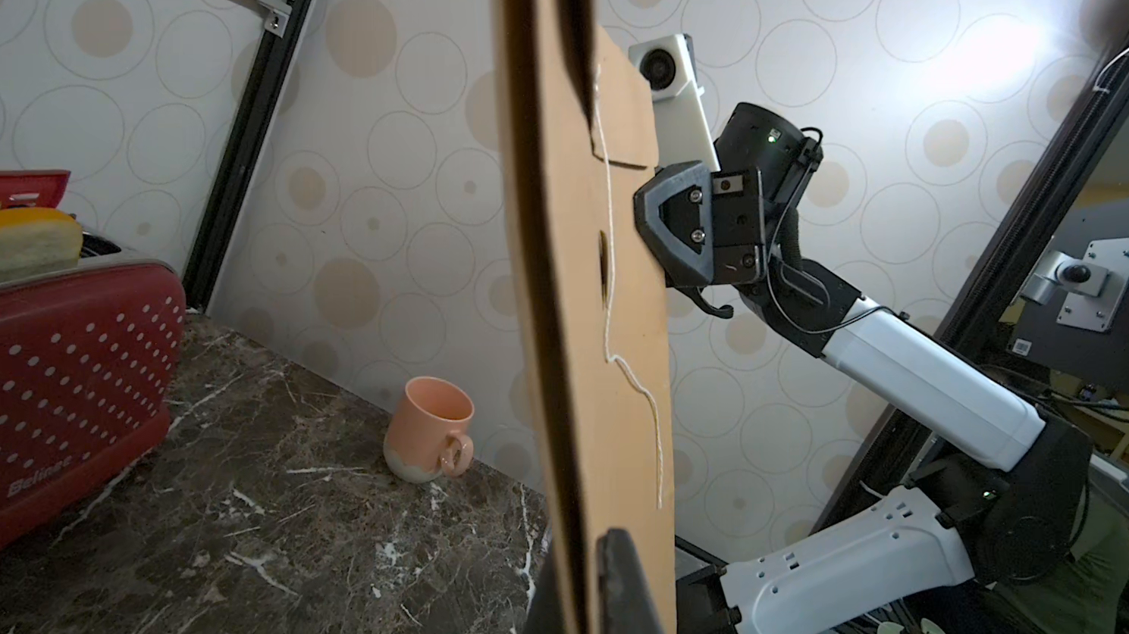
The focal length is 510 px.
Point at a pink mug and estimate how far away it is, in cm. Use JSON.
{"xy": [429, 434], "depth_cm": 60.0}
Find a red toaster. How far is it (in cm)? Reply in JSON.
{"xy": [9, 410], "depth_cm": 32.9}
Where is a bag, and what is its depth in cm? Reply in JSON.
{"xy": [560, 285], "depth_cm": 8.2}
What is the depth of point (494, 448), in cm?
79.6
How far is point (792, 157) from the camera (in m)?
0.366
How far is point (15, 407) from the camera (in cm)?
33.3
